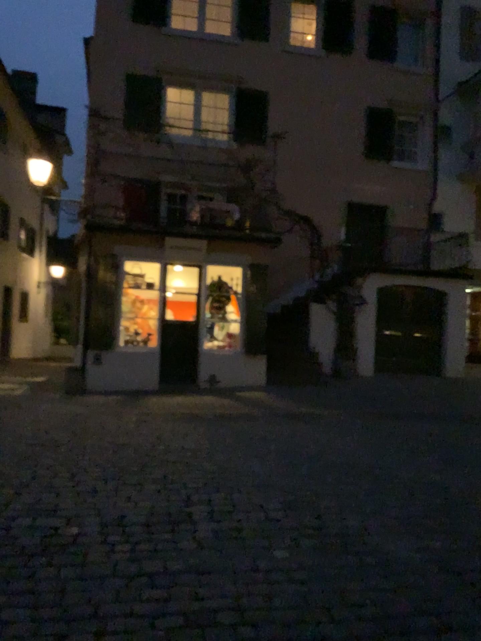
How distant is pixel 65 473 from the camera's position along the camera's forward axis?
440 centimetres

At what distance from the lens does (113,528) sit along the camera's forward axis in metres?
3.27

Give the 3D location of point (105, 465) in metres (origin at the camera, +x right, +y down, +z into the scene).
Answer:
(-1.16, 1.31, 4.64)

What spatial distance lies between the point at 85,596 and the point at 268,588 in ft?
2.83

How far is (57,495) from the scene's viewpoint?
3.86m

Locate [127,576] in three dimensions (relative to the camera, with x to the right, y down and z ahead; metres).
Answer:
(-0.56, 1.31, 2.68)

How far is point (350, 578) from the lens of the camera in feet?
8.95

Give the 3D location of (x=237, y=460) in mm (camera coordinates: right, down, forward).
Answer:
(-14, 1321, 4828)

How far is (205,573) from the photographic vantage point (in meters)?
2.74

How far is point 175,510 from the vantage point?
359 centimetres

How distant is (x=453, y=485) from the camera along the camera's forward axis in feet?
14.0

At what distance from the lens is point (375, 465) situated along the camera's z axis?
473cm

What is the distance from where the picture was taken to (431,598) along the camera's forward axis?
256 cm

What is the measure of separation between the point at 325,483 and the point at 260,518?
914mm
